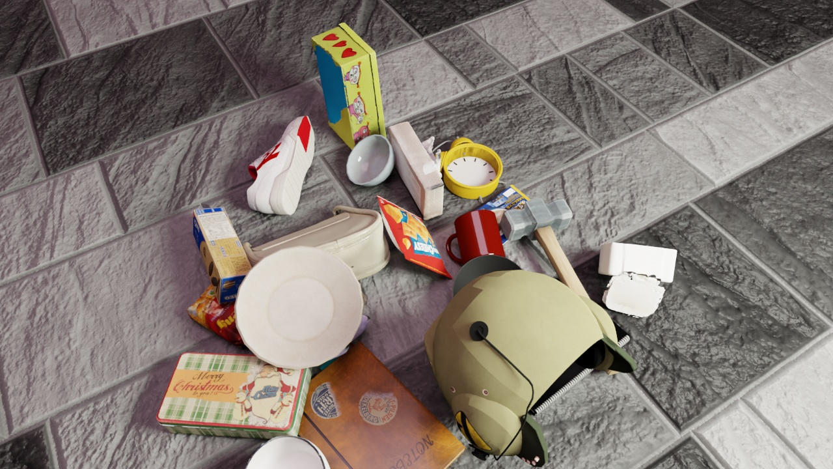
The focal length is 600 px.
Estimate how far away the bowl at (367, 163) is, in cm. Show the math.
Opposite edges: (370, 135), (370, 186)
Real size: about 10.0 cm
Apparent size = 186 - 135 = 51 px
Distance from the camera = focal length * real size / apparent size = 600 * 10.0 / 51 = 117.6 cm
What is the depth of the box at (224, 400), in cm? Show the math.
Opposite edges: (166, 391), (306, 399)
Real size: about 20.6 cm
Apparent size = sqrt((306 - 166)^2 + (399 - 391)^2) = 140 px
Distance from the camera = focal length * real size / apparent size = 600 * 20.6 / 140 = 88.3 cm
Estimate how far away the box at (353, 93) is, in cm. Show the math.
Opposite edges: (339, 25), (362, 139)
Real size: about 23.0 cm
Apparent size = sqrt((362 - 339)^2 + (139 - 25)^2) = 116 px
Distance from the camera = focal length * real size / apparent size = 600 * 23.0 / 116 = 119.0 cm
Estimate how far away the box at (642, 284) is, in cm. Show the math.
Opposite edges: (598, 272), (674, 272)
Real size: about 12.5 cm
Apparent size = 674 - 598 = 76 px
Distance from the camera = focal length * real size / apparent size = 600 * 12.5 / 76 = 98.7 cm
